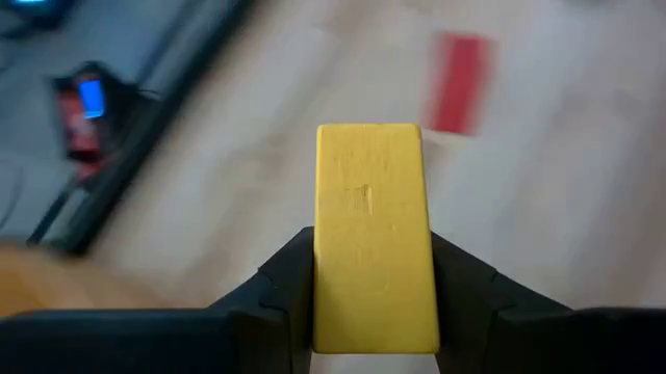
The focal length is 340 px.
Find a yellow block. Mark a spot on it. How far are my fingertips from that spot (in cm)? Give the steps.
Where the fingertips would meet: at (367, 249), depth ~ 11.0 cm
Yellow block: at (376, 301), depth ~ 8.5 cm
Forward = object depth - fingertip depth = 8.5 - 11.0 = -2.5 cm
Right of the fingertips ~ 0.0 cm
Down from the fingertips ~ 0.9 cm
Distance = sqrt(forward**2 + right**2 + down**2) = sqrt((-2.5)**2 + 0.0**2 + 0.9**2) = 2.7 cm
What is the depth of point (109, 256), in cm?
28.4
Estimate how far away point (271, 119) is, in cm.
28.1
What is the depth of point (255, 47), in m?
0.310
